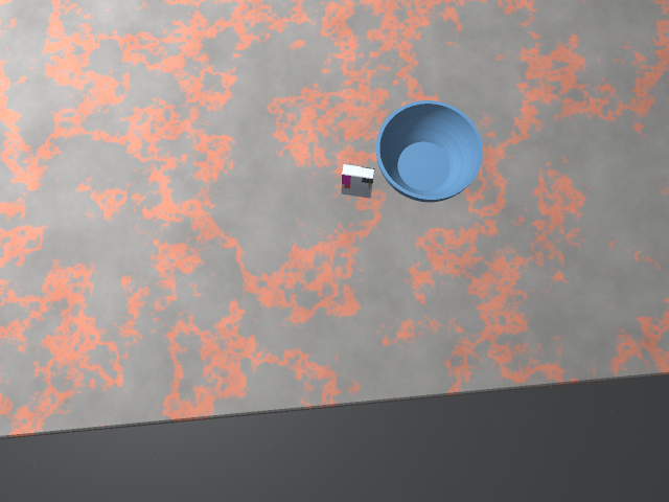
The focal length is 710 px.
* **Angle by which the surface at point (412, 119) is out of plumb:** 25°
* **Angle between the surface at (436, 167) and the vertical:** 90°
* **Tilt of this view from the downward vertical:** 15°
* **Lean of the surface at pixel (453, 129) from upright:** 27°
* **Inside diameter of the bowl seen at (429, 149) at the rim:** 103 millimeters
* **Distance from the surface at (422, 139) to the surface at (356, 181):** 104 millimeters
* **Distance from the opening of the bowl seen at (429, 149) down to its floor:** 46 millimeters
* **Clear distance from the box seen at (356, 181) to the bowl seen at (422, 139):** 7 millimeters
